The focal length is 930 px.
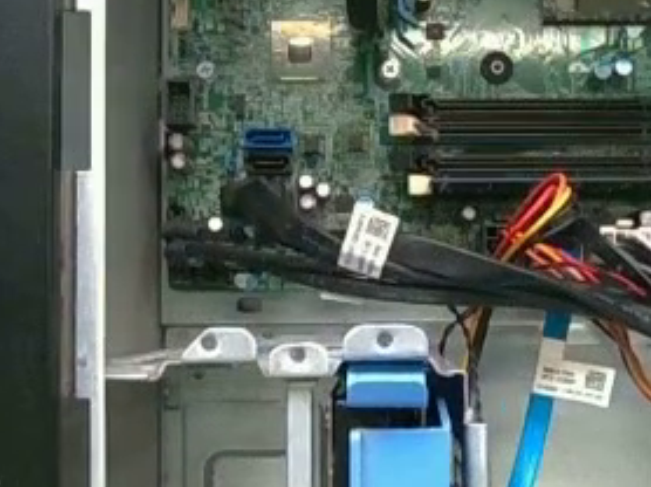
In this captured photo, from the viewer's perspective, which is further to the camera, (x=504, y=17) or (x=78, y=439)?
(x=504, y=17)

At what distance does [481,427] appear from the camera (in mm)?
206

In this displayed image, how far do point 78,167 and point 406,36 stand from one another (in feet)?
0.596

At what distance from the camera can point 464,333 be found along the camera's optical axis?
286mm

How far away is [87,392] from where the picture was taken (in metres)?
0.184

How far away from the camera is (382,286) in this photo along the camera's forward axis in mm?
269

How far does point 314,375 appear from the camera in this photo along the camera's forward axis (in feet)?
0.629

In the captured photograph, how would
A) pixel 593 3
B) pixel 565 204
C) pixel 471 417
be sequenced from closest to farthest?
pixel 471 417 → pixel 565 204 → pixel 593 3

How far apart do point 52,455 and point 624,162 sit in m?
0.223

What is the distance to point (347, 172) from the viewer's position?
33.6cm

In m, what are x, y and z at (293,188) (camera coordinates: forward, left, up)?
(0.335, 0.011, 0.019)

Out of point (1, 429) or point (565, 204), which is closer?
point (1, 429)

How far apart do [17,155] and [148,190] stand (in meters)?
0.136

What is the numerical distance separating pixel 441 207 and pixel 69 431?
0.600 ft

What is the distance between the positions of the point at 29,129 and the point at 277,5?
0.581ft

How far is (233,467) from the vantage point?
34.5cm

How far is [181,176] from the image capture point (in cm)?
33.8

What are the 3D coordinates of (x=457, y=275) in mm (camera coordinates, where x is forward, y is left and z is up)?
(261, -37, -9)

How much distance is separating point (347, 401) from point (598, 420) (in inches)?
7.30

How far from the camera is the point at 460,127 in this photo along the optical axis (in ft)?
1.072

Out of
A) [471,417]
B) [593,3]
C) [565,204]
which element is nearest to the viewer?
[471,417]

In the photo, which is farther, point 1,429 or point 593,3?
point 593,3

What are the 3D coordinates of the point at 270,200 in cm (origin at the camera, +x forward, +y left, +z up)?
(28.0, 1.6, 1.3)
